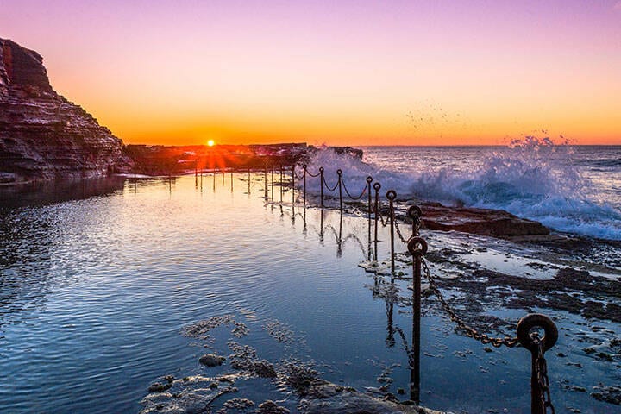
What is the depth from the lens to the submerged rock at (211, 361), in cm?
461.3
